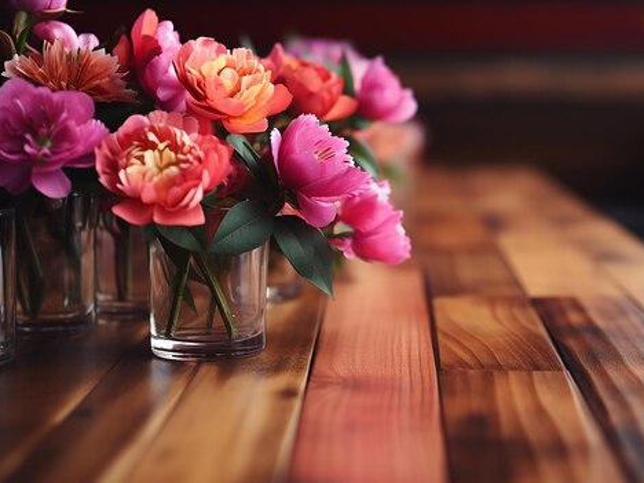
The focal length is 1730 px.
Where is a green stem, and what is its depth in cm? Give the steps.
Pixel: (32, 270)
Endpoints: (24, 216), (36, 315)
Span in the image = √((36 - 24)² + (315 - 216)²) = 100 px
Physical span ≈ 7.2 cm
Depth = focal length × physical span / span in the image = 1730 × 7.2 / 100 = 124.6 cm
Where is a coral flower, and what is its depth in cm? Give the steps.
Pixel: (161, 168)
Endpoints: (97, 168), (229, 167)
Span in the image = √((229 - 97)² + (168 - 167)²) = 132 px
Physical span ≈ 8.3 cm
Depth = focal length × physical span / span in the image = 1730 × 8.3 / 132 = 108.8 cm
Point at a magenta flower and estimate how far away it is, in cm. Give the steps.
Pixel: (315, 168)
Endpoints: (292, 121), (336, 213)
Span in the image = √((336 - 292)² + (213 - 121)²) = 102 px
Physical span ≈ 6.7 cm
Depth = focal length × physical span / span in the image = 1730 × 6.7 / 102 = 113.6 cm
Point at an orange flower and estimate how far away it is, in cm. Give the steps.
Pixel: (229, 86)
Endpoints: (178, 52), (278, 113)
Span in the image = √((278 - 178)² + (113 - 52)²) = 117 px
Physical span ≈ 7.7 cm
Depth = focal length × physical span / span in the image = 1730 × 7.7 / 117 = 113.9 cm
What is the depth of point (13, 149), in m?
1.11
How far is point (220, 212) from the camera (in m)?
1.15
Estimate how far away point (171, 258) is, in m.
1.15
